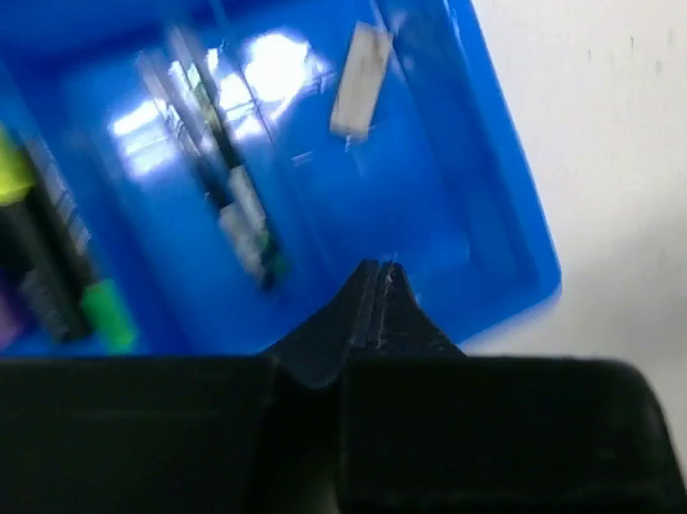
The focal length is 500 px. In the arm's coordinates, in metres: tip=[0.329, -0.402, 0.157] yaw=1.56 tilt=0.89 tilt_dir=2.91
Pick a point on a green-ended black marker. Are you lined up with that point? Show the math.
Green-ended black marker: pixel (109, 316)
Where the gripper would land if it went straight down: (329, 242)
Offset right in the picture ≈ -0.108 m
Offset up in the picture ≈ -0.032 m
Picture right, in the arm's axes = (cos(yaw), sin(yaw)) = (cos(1.56), sin(1.56)) = (0.011, 1.000)
Picture up, in the arm's axes = (-sin(yaw), cos(yaw)) = (-1.000, 0.011)
Move = offset right × picture right + offset up × picture up = -0.108 × (0.011, 1.000) + (-0.032) × (-1.000, 0.011) = (0.031, -0.108) m
New position = tip + move = (0.329, -0.402) + (0.031, -0.108) = (0.360, -0.510) m
Length of the move = √(0.031² + (-0.108)²) = 0.112 m
Lined up (within 0.02 m)? 0.112 ≥ 0.02, so no
